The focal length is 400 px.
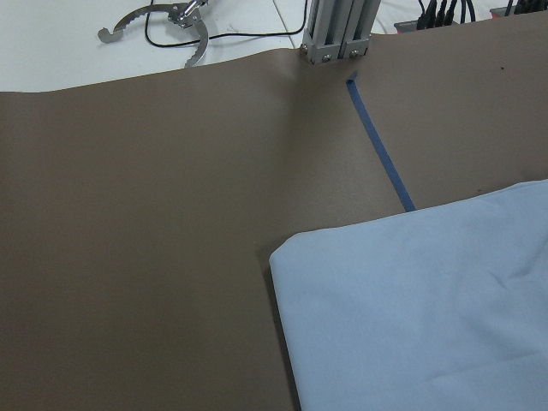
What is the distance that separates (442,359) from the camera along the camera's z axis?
0.300 metres

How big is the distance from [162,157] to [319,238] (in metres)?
0.163

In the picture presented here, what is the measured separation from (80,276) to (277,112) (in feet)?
0.771

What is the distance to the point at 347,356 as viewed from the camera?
295mm

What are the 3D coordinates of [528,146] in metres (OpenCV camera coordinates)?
(0.259, -0.062, 0.405)

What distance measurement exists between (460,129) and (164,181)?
299mm

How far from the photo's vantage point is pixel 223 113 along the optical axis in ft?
1.310

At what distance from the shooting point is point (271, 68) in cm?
42.9

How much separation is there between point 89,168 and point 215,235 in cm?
13.4

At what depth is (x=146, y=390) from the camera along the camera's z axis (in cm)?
28.2

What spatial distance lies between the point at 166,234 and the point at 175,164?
0.070 m

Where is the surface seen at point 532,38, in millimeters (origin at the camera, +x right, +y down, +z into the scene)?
(313, -205, 481)

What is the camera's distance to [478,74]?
1.464ft

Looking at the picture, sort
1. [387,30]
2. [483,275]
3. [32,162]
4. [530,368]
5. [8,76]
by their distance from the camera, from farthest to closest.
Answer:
[387,30] > [8,76] > [32,162] > [483,275] > [530,368]

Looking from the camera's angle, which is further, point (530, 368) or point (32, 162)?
point (32, 162)

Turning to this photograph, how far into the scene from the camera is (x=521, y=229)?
14.07 inches

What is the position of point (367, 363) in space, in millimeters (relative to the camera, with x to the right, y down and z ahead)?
(69, 115, 294)

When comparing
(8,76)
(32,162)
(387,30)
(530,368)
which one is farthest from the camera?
(387,30)

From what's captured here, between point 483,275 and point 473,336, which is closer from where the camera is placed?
point 473,336

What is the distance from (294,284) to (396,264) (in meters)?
0.088

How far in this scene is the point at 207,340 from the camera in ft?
0.985

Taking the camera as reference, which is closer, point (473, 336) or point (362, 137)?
point (473, 336)

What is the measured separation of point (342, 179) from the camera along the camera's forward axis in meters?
0.373
